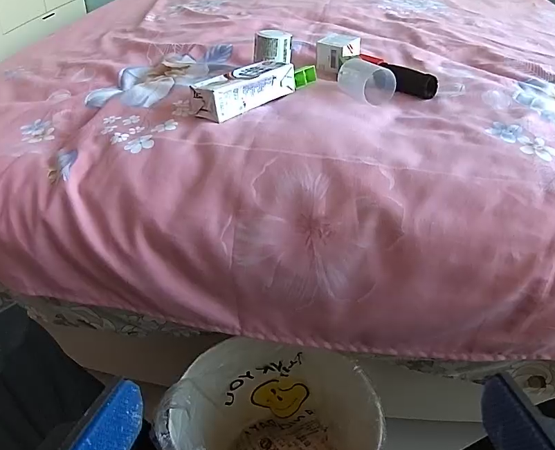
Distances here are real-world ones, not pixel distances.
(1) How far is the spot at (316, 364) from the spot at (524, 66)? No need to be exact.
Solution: Close to 57cm.
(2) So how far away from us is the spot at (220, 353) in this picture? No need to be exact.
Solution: Looks like 53cm.
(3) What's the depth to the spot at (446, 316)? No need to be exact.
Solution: About 34cm from the camera.
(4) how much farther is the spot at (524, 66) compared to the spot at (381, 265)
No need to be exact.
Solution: That's about 22cm.
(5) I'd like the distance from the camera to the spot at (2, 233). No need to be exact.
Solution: Depth: 41cm.
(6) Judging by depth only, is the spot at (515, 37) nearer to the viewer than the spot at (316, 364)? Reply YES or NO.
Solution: NO
